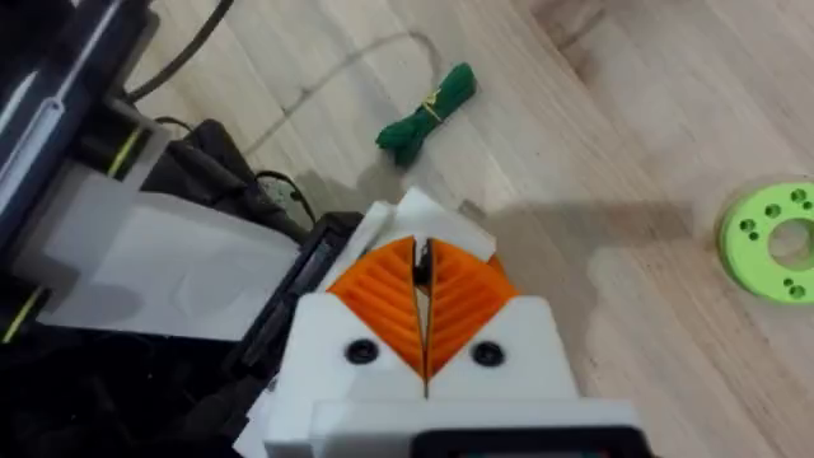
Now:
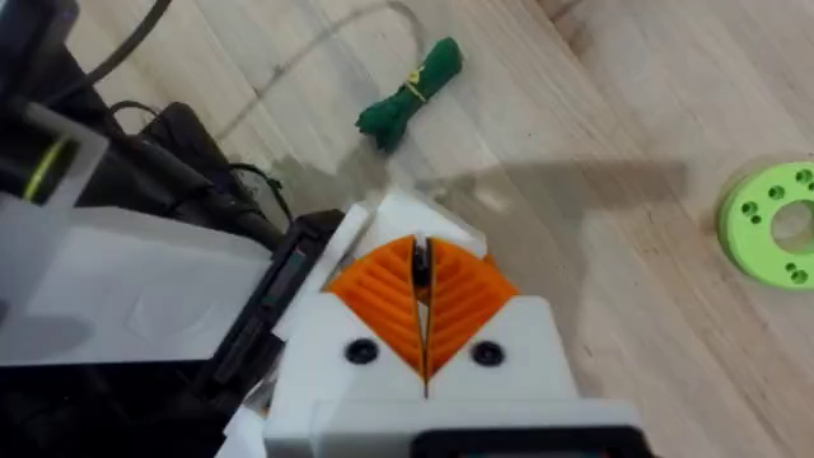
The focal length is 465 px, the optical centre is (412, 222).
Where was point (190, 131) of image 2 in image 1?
[221, 146]
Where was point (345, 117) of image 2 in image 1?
[365, 136]
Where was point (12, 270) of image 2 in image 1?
[87, 240]
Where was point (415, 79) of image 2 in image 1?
[432, 101]
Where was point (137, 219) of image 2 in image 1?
[188, 206]
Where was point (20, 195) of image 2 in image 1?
[106, 171]
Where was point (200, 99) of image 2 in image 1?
[231, 117]
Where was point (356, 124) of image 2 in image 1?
[376, 141]
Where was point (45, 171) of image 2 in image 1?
[126, 152]
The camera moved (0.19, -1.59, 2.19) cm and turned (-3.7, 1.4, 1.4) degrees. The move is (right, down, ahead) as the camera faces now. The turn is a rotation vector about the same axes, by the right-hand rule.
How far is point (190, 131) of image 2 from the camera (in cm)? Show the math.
Match in image 1: (221, 146)
Lens distortion: small
Corrected for the turn = (221, 146) rotated by (3.7, -1.4, -1.4) degrees = (203, 119)
Shift in x = 203 − 190 = 13 px
Pixels from centre = 203 − 412 = -209 px
Depth = (focal length × move right − pixels from centre × move ahead) ÷ shift = (465 × 0.19 − (-209) × 2.19) ÷ 13 = (88.35 − (-457.71)) ÷ 13 = 546.06 ÷ 13 = 42.0 cm
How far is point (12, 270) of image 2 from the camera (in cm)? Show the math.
Match in image 1: (87, 240)
Lens distortion: small
Corrected for the turn = (87, 240) rotated by (3.7, -1.4, -1.4) degrees = (70, 218)
Shift in x = 70 − 12 = 58 px
Pixels from centre = 70 − 412 = -342 px
Depth = (focal length × move right − pixels from centre × move ahead) ÷ shift = (465 × 0.19 − (-342) × 2.19) ÷ 58 = (88.35 − (-748.98)) ÷ 58 = 837.33 ÷ 58 = 14.4 cm
